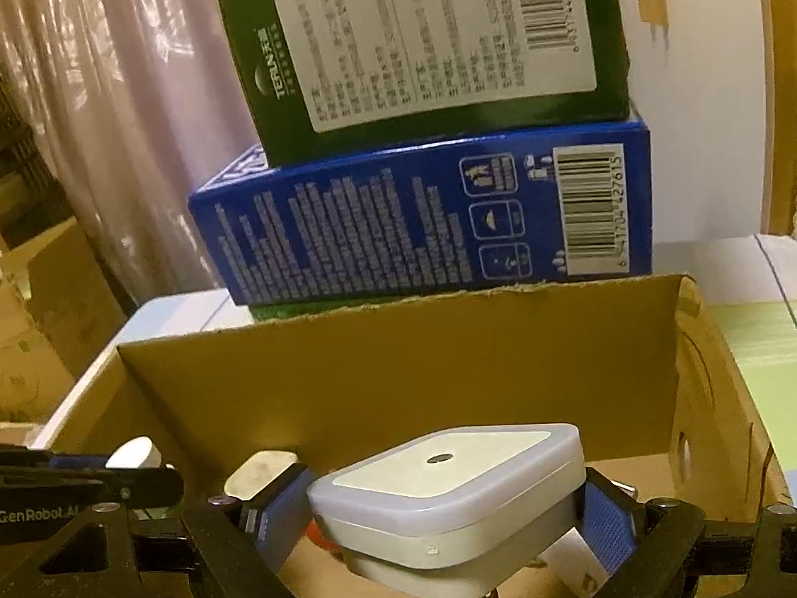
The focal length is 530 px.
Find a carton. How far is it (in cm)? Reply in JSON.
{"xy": [631, 361], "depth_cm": 25.6}
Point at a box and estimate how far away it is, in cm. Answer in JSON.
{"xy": [462, 13], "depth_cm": 21.3}
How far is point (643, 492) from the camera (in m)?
0.284
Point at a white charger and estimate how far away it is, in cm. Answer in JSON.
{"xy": [438, 519], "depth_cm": 9.5}
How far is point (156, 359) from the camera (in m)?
0.289
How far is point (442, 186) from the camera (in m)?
0.272
